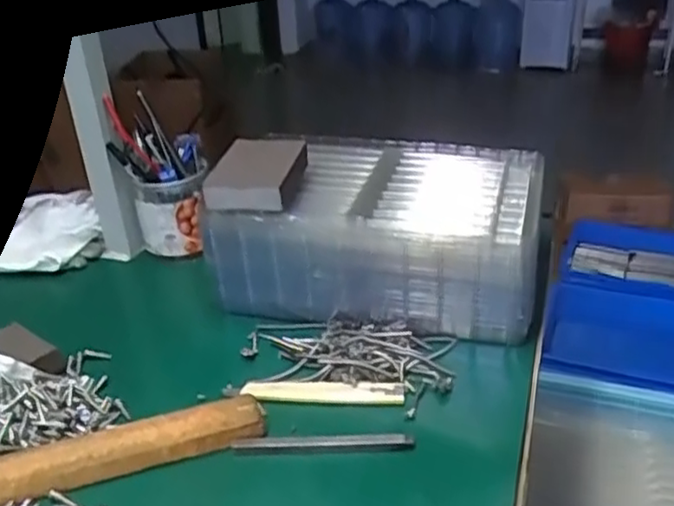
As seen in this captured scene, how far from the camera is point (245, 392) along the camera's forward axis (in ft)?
1.689

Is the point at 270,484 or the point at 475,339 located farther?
the point at 475,339

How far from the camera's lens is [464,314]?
1.815 feet

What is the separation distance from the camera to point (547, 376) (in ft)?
3.096

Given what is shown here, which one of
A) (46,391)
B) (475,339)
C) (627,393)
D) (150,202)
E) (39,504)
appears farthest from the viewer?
(627,393)

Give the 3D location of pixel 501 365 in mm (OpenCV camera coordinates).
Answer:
(131, 90, 551)

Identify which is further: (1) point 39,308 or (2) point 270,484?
(1) point 39,308

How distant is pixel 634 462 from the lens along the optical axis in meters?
0.796

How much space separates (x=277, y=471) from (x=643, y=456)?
535mm

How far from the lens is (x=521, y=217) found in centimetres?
55.0

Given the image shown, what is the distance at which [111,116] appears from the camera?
63.7 centimetres

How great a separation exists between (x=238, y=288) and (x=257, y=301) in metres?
0.020

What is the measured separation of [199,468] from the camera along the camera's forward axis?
1.499ft

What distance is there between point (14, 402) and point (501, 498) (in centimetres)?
34.4

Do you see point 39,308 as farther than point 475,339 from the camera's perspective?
Yes

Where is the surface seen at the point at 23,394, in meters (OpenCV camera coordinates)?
(-0.228, 0.103, 0.502)

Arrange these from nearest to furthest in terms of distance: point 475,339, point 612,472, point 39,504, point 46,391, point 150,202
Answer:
point 39,504, point 46,391, point 475,339, point 150,202, point 612,472

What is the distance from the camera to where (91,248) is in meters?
0.714

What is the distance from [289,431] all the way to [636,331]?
1.202 meters

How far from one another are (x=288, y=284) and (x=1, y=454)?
24.5 cm

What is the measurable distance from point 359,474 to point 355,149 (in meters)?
0.315

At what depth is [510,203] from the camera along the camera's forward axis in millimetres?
564

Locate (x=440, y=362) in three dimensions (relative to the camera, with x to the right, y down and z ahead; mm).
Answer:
(81, 86, 541)
